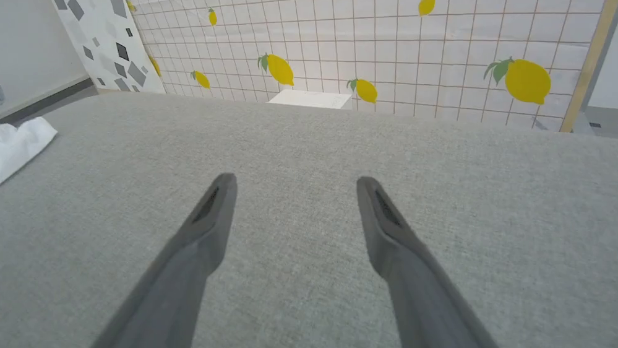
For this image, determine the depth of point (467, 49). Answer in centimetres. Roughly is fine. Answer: The depth is 64 cm.
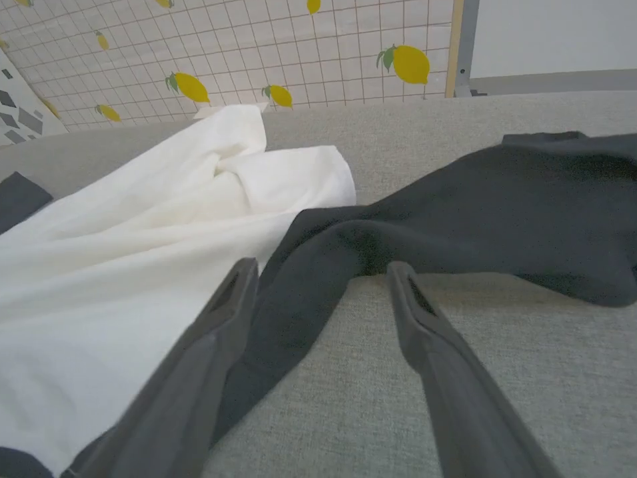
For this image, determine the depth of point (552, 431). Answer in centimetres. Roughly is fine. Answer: The depth is 13 cm.
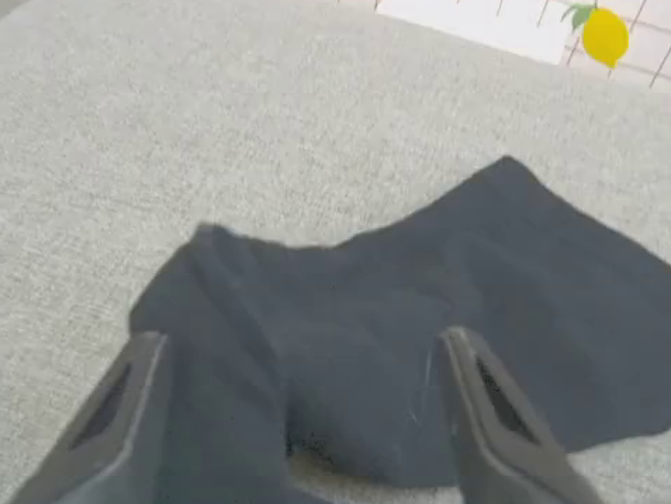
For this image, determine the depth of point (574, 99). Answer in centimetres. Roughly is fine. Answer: The depth is 35 cm.
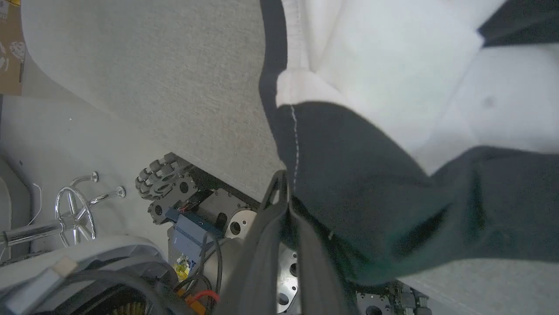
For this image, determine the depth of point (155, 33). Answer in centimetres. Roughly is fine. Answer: The depth is 18 cm.
